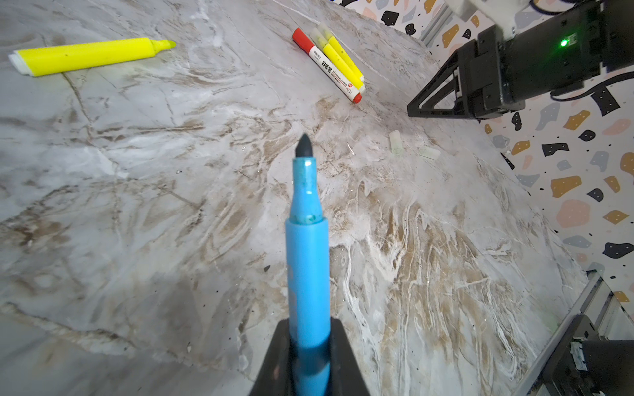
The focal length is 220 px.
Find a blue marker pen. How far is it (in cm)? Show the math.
Pixel: (307, 224)
Edges: (287, 265), (328, 264)
Span in pixels = √((328 − 287)² + (265 − 264)²) = 41 px
Real span ≈ 1.3 cm
Distance = focal length × real span ÷ span in pixels = 220 × 1.3 ÷ 41 = 7.0 cm
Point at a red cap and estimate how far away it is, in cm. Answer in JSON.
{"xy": [300, 37], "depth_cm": 35.1}
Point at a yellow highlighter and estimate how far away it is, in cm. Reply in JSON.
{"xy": [95, 56], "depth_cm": 19.1}
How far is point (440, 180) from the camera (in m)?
0.371
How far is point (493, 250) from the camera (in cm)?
34.6
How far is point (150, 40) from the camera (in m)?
0.219
